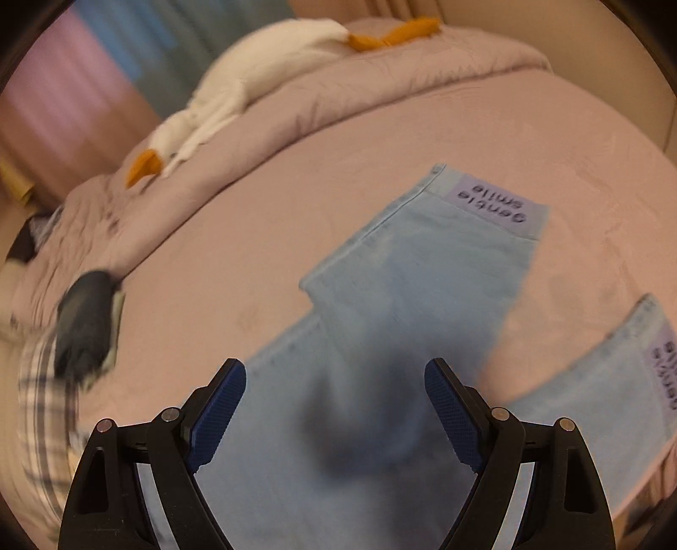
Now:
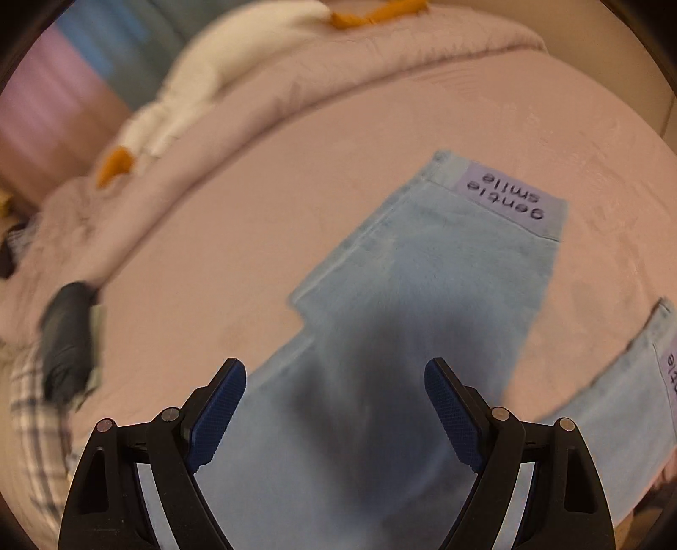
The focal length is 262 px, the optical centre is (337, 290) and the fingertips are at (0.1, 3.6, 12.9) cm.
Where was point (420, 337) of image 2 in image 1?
[410, 319]
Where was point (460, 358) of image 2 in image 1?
[443, 338]
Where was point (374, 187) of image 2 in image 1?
[378, 195]
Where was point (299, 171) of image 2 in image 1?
[315, 180]
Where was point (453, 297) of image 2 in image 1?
[439, 287]
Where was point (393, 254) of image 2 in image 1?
[389, 250]
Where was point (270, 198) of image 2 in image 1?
[288, 202]
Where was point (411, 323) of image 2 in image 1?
[403, 306]
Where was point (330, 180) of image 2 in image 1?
[341, 188]
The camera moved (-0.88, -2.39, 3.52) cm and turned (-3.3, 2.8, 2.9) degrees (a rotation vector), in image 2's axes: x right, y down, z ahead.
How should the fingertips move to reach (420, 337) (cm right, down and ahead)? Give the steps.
Match in image 1: (410, 319)
Lens distortion: small
With the camera's turn undone = (410, 319) rotated by (3.3, -2.8, -2.9) degrees = (397, 300)
Parallax in y = 300 - 337 = -37 px
Pixels from centre = 300 - 290 = 10 px
Depth = (focal length * move down - pixels from centre * move ahead) / parallax = (262 * (-2.39) - 10 * 3.52) / (-37) = (-626.18 - 35.2) / (-37) = -661.38 / (-37) = 17.9 cm
Right of the camera ~ 6.0 cm
Down from the camera ~ 3.4 cm
Offset = (right, down, depth) - fingertips = (6.0, 3.4, 17.9) - (0.1, 3.6, 12.9) = (5.9, -0.2, 5.0) cm
Is that point where the fingertips would close? no
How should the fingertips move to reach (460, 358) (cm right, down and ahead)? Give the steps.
Match in image 1: (443, 338)
Lens distortion: too large to triangulate
Estimated depth ~ 15.7 cm
Right of the camera ~ 8.2 cm
Down from the camera ~ 4.6 cm
Offset = (right, down, depth) - fingertips = (8.2, 4.6, 15.7) - (0.1, 3.6, 12.9) = (8.1, 1.0, 2.8) cm
Is that point where the fingertips would close? no
